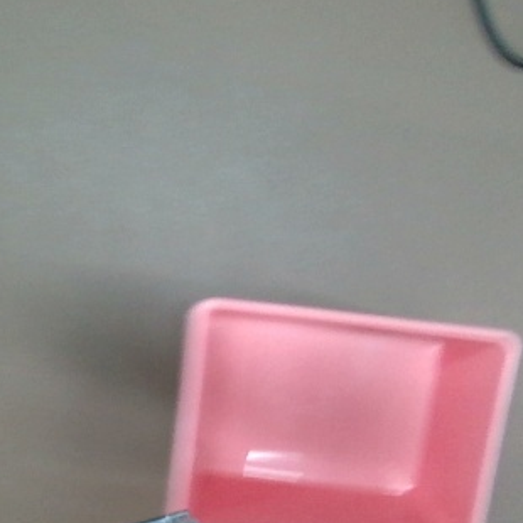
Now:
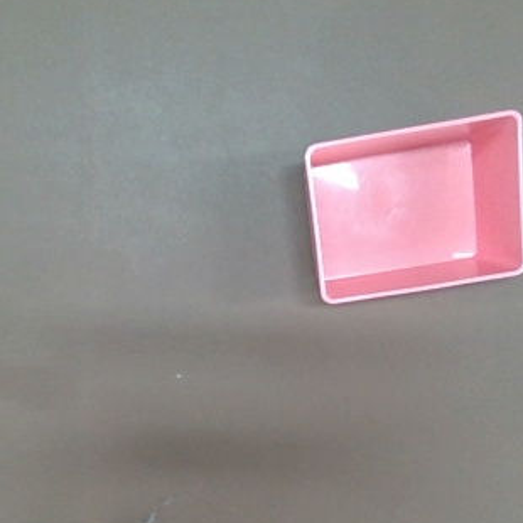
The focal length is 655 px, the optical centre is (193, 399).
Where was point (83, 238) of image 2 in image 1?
out of view
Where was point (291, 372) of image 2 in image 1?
out of view
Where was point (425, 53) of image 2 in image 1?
[411, 208]
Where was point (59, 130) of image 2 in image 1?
out of view
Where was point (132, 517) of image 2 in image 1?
out of view
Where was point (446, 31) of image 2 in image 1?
[445, 187]
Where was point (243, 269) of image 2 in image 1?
[92, 423]
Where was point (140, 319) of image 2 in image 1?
out of view
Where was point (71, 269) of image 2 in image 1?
out of view
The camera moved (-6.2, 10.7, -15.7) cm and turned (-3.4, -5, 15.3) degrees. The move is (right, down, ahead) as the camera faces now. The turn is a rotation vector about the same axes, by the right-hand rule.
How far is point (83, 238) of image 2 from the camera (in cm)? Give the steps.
Same point in image 1: out of view, so can't triangulate
Depth by eye ≈ 52.6 cm
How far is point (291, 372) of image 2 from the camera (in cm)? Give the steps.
Same point in image 1: out of view, so can't triangulate
Depth by eye ≈ 54.8 cm
